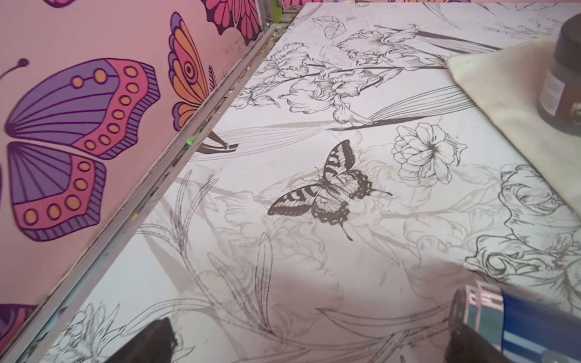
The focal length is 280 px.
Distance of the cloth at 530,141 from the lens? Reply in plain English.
I'd estimate 19.5 centimetres.

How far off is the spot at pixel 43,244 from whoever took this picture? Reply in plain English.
Approximately 26.3 centimetres.

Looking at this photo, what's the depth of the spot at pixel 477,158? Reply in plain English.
Roughly 20.5 centimetres from the viewpoint.

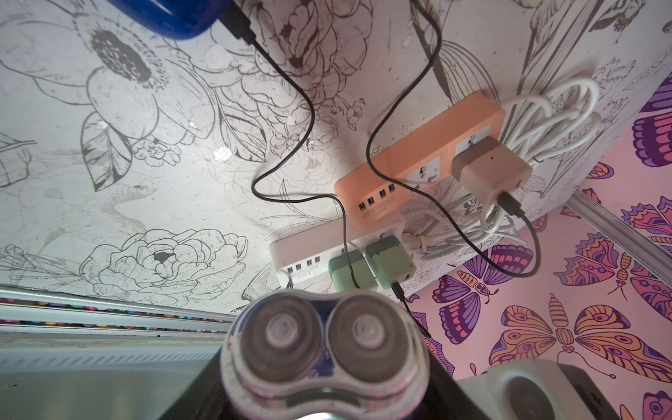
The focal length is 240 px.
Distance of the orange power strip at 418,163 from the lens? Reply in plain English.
I'd estimate 20.7 centimetres.

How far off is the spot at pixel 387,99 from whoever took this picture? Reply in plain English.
Approximately 18.4 centimetres.

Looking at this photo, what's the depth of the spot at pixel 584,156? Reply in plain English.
Roughly 45.1 centimetres from the viewpoint.

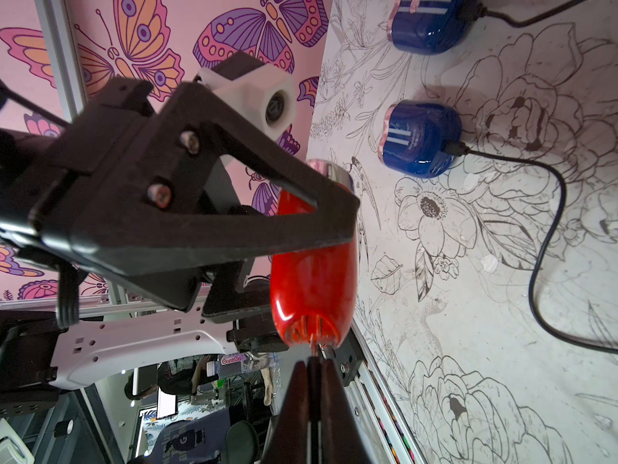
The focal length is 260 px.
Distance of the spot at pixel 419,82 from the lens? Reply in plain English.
I'd estimate 24.0 centimetres.

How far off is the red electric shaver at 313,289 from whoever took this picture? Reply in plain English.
Approximately 8.8 centimetres.

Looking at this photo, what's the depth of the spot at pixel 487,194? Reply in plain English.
Roughly 18.3 centimetres from the viewpoint.

